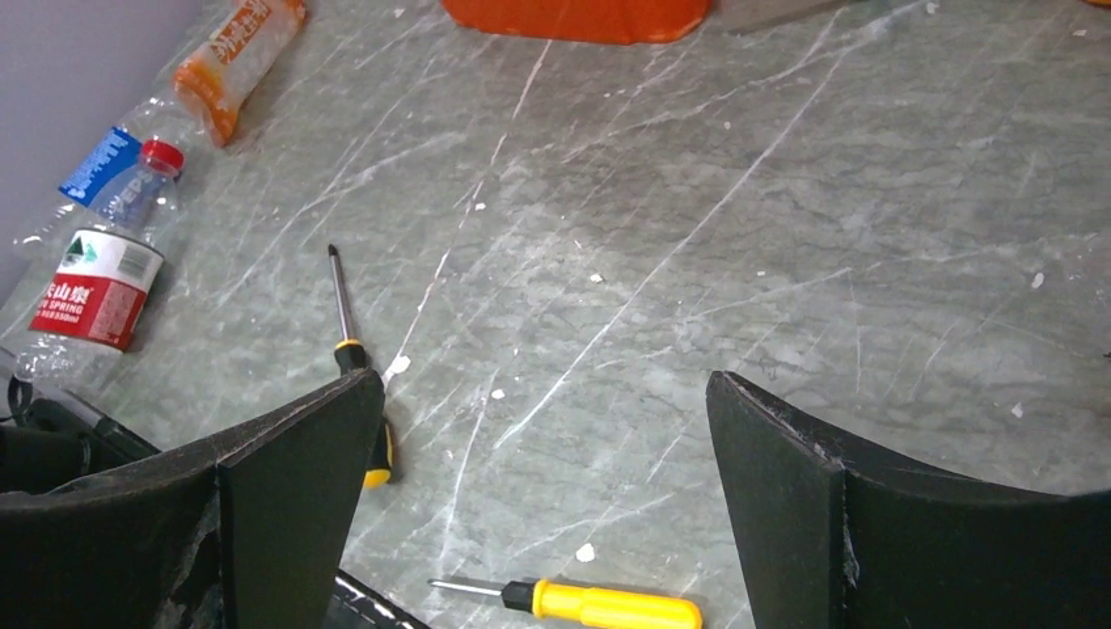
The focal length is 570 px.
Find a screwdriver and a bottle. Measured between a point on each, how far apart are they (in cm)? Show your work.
Screwdriver: pixel (541, 592), depth ≈ 28.5 cm
Bottle: pixel (91, 307), depth ≈ 45.2 cm
Offset in the image plane ≈ 39.7 cm
Depth offset = 45.2 - 28.5 = 16.7 cm
Total distance = √(offset in the image plane² + depth offset²) = √(39.7² + 16.7²) = 43.1 cm
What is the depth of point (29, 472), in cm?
39.7
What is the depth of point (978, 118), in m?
0.313
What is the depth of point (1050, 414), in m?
0.254
